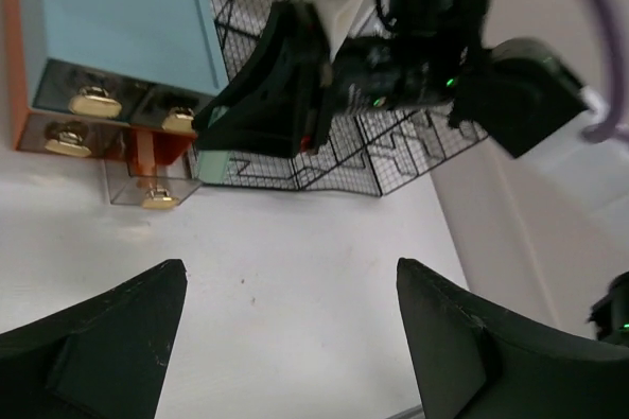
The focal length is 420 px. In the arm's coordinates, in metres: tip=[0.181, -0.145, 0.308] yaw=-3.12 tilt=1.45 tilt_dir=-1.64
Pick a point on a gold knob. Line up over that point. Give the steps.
Gold knob: pixel (92, 102)
Going straight down, the gripper lands at: (75, 380)
Error right in the image ≈ -0.065 m (measured parallel to the ground, though from here the point appears right of the landing spot)
Error up in the image ≈ 0.195 m
Image right, in the arm's axes = (cos(yaw), sin(yaw)) = (cos(-3.12), sin(-3.12)) = (-1.000, -0.022)
Image up, in the arm's axes = (-sin(yaw), cos(yaw)) = (0.022, -1.000)
Move = error right × image right + error up × image up = -0.065 × (-1.000, -0.022) + 0.195 × (0.022, -1.000) = (0.069, -0.194) m
New position = tip + move = (0.181, -0.145) + (0.069, -0.194) = (0.250, -0.339) m
Distance to move = √(0.069² + (-0.194)²) = 0.206 m
Lined up before moving (within 0.02 m)? 0.206 ≥ 0.02, so no
